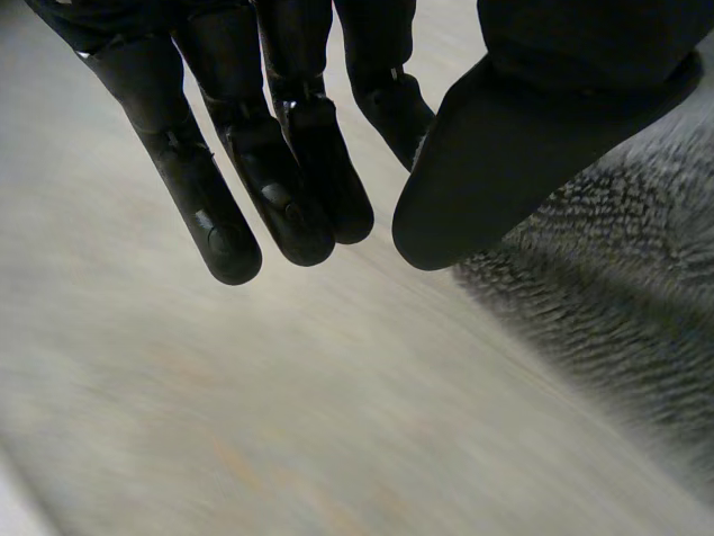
Query: Distance to pixel (98, 128) exceeds distance to pixel (192, 303) by how much?
Result: 180 millimeters
Query: What depth does the camera see pixel (169, 377) at?
Result: 669 millimeters
Query: Which one's further back, pixel (300, 511) or pixel (286, 358)?
Result: Pixel (286, 358)
Query: So how far is pixel (93, 413) from pixel (98, 128)?
Result: 566 millimeters
